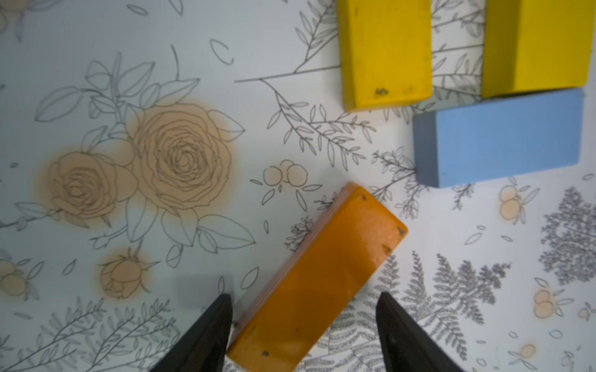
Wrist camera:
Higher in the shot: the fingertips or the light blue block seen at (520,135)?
The light blue block seen at (520,135)
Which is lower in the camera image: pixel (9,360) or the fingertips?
Pixel (9,360)
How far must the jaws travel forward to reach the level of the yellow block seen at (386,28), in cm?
2.5
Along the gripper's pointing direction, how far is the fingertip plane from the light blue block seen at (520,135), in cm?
1.9
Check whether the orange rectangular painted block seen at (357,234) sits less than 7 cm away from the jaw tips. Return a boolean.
True
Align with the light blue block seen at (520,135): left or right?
right
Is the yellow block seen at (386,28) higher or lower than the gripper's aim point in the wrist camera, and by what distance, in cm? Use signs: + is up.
10.0
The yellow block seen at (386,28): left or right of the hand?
right
